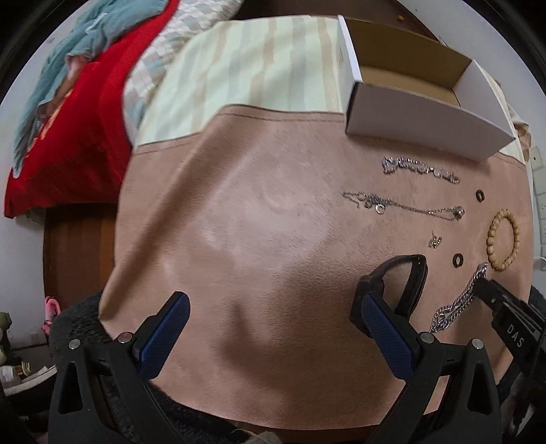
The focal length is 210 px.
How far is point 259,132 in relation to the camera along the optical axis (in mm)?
181

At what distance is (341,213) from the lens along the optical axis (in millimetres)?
167

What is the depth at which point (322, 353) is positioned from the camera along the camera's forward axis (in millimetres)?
155

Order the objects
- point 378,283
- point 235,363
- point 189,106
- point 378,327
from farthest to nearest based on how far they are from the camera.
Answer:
point 189,106, point 235,363, point 378,283, point 378,327

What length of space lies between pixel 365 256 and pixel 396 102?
125mm

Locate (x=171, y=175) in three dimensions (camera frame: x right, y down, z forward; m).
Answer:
(-0.106, -0.058, 0.191)

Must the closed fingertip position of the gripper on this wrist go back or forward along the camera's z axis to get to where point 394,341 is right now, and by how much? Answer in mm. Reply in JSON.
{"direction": "back", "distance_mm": 59}

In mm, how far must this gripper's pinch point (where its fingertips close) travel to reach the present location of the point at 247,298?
50

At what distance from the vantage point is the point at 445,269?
0.145 metres

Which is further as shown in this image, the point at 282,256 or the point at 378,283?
the point at 282,256

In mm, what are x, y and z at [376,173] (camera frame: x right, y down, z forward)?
(90, -52, 166)

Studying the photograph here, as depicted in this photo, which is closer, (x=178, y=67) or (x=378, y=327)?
(x=378, y=327)

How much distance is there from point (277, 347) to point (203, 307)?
7.4 centimetres

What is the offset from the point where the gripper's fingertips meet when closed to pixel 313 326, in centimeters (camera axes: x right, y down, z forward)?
(3.3, 4.4, 2.9)

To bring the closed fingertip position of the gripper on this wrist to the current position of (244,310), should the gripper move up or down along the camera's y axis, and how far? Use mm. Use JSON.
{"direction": "down", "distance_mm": 32}

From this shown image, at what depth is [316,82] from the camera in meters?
0.183

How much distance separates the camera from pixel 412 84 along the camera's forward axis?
16.7cm

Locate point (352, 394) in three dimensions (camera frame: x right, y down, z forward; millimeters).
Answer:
(74, 154, 144)

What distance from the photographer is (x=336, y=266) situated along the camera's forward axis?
16.3cm

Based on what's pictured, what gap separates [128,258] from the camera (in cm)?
16.9

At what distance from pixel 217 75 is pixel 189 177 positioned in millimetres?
149

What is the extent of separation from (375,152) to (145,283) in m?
0.261

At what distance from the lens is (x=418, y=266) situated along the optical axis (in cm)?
14.6

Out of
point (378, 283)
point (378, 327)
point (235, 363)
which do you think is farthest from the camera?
point (235, 363)

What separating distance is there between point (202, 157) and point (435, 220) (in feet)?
0.727

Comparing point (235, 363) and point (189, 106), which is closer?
point (235, 363)

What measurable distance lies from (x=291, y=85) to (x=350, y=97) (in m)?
0.087
